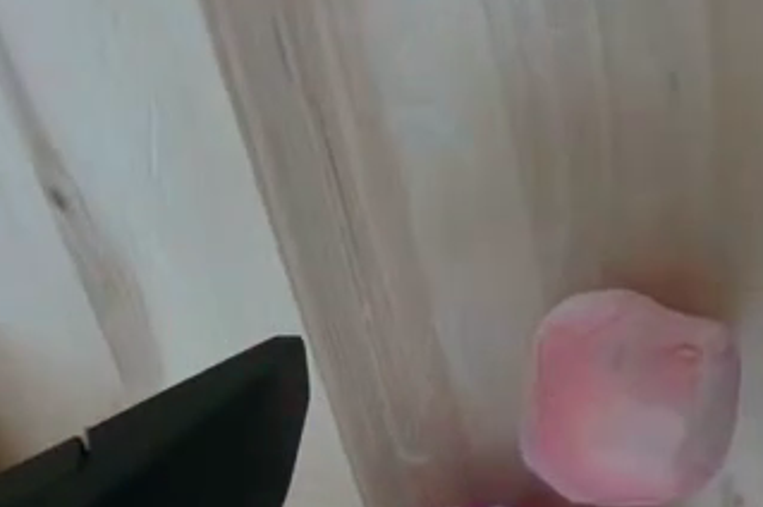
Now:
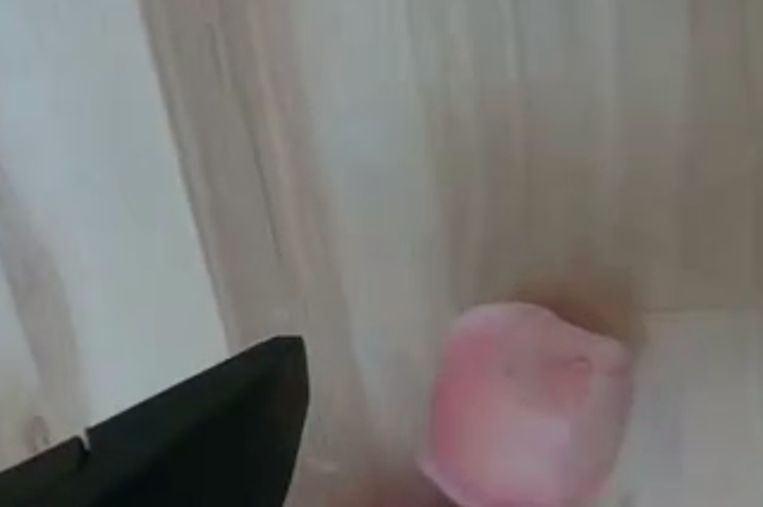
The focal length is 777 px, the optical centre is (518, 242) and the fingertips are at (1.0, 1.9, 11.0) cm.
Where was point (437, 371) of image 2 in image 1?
[532, 364]
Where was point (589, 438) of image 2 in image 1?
[700, 429]
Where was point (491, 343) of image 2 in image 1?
[590, 333]
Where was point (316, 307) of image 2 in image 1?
[400, 304]
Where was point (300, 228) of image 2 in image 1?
[379, 224]
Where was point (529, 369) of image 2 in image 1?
[632, 359]
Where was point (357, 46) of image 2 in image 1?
[430, 30]
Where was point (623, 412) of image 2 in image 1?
[731, 397]
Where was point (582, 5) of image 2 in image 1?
out of view
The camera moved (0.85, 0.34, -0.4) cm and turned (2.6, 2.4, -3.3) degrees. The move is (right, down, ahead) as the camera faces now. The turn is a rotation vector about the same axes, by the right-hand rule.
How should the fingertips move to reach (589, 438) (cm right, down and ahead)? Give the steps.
Match in image 1: (700, 429)
Lens distortion: small
Corrected for the turn = (700, 429) rotated by (-2.6, -2.4, 3.3) degrees = (656, 474)
Shift in x = 656 - 589 = 67 px
Pixels from centre = 656 - 518 = 138 px
Depth = (focal length * move right - pixels from centre * move ahead) / shift = (777 * 0.85 - 138 * (-0.4)) / 67 = (660.45 - (-55.2)) / 67 = 715.65 / 67 = 10.7 cm
Right of the camera = (x - centre x) * depth / focal length = (589 - 518) * 10.7 / 777 = 1.0 cm
Down from the camera = (y - centre y) * depth / focal length = (438 - 242) * 10.7 / 777 = 2.7 cm
From the fingertips = (right, down, depth) - fingertips = (1.0, 2.7, 10.7) - (1.0, 1.9, 11.0) = (0.0, 0.8, -0.3) cm
Is that point where the fingertips would close? yes
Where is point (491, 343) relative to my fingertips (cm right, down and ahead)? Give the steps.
Match in image 1: (590, 333)
Lens distortion: small
Corrected for the turn = (590, 333) rotated by (-2.6, -2.4, 3.3) degrees = (551, 372)
Shift in x = 551 - 491 = 60 px
Pixels from centre = 551 - 518 = 33 px
Depth = (focal length * move right - pixels from centre * move ahead) / shift = (777 * 0.85 - 33 * (-0.4)) / 60 = (660.45 - (-13.2)) / 60 = 673.65 / 60 = 11.2 cm
Right of the camera = (x - centre x) * depth / focal length = (491 - 518) * 11.2 / 777 = -0.4 cm
Down from the camera = (y - centre y) * depth / focal length = (343 - 242) * 11.2 / 777 = 1.5 cm
From the fingertips = (right, down, depth) - fingertips = (-0.4, 1.5, 11.2) - (1.0, 1.9, 11.0) = (-1.4, -0.4, 0.2) cm
Is that point where the fingertips would close? yes
